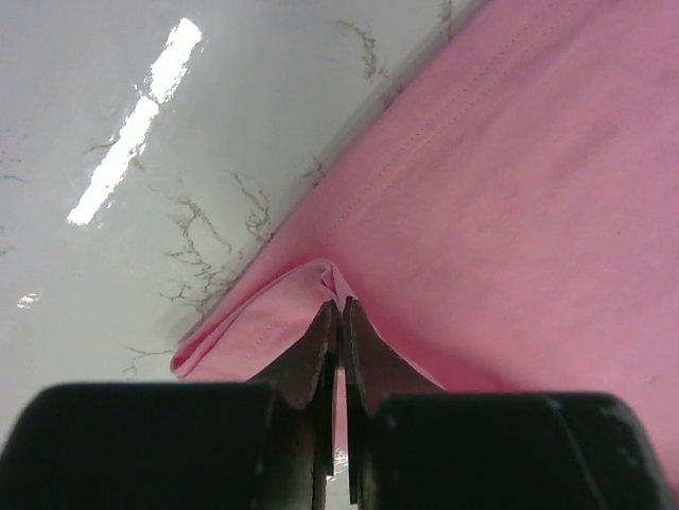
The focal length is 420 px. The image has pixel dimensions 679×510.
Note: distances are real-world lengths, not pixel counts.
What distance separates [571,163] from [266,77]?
0.127 meters

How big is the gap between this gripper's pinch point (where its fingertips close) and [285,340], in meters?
0.045

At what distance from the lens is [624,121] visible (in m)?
0.166

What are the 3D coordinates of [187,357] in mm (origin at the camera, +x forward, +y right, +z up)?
(177, -68, -43)

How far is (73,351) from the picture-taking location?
169 millimetres

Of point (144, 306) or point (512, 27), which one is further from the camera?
point (144, 306)

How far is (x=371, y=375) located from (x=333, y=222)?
0.297 ft

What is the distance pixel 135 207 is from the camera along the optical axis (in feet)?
0.472

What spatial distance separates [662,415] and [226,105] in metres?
0.360

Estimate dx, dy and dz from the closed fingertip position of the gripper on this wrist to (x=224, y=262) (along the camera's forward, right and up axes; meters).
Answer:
(0.013, -0.046, 0.016)

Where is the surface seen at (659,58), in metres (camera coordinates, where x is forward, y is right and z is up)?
(0.155, 0.118, 0.075)

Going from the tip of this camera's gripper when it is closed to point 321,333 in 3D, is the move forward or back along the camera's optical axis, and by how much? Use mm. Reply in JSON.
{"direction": "back", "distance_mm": 42}

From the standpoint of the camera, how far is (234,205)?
15.1 centimetres

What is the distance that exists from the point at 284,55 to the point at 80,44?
58 mm

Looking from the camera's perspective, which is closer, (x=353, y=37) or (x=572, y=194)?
(x=353, y=37)

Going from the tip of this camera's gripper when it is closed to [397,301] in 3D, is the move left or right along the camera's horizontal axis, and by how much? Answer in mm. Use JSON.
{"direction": "right", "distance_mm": 25}

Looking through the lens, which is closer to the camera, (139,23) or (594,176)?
(139,23)

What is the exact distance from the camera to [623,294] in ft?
0.728

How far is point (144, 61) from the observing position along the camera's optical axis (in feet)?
0.400

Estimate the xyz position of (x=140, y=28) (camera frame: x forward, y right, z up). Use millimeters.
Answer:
(117, -58, 65)

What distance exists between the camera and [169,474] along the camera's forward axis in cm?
3.0

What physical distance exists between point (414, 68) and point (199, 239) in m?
0.097

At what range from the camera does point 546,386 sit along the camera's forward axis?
252 mm

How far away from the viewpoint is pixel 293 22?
0.125 m

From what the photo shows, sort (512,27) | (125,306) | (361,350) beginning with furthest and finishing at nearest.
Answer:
(125,306) > (512,27) > (361,350)

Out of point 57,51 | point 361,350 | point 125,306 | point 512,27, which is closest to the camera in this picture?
point 361,350

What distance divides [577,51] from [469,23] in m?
0.044
